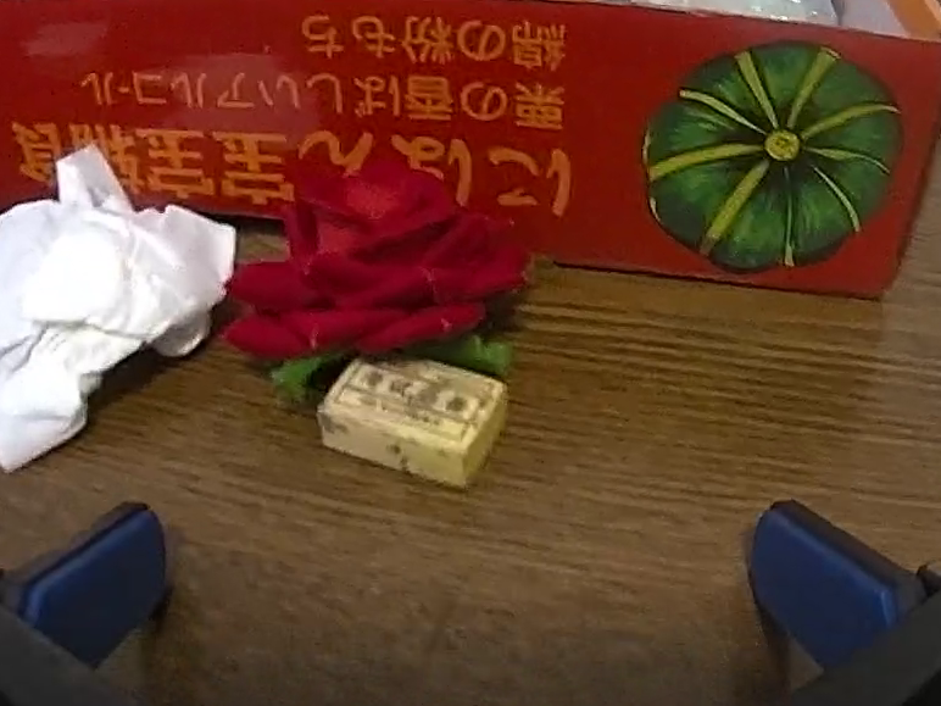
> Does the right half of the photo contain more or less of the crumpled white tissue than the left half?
less
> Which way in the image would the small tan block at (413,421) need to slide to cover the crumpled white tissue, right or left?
left
